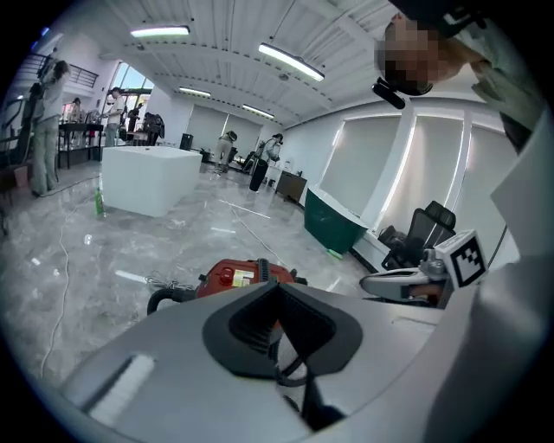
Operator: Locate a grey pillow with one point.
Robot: can't see any grey pillow
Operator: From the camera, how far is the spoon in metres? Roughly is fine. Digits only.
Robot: not in this picture
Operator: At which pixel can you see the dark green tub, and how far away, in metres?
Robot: (333, 227), 1.7 m
